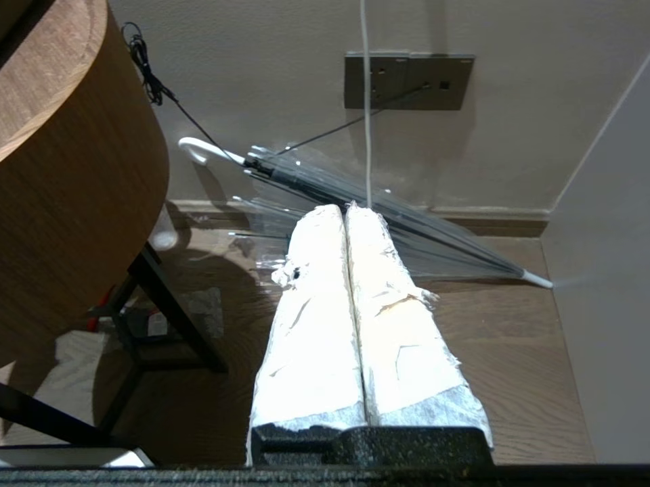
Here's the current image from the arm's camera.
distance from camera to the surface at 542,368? 76.7 cm
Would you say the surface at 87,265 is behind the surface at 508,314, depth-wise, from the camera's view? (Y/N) N
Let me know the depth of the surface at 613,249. 65.4 cm
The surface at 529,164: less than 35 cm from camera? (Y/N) N
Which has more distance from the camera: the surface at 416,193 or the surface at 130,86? the surface at 416,193
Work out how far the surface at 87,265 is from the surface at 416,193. 64.7 cm
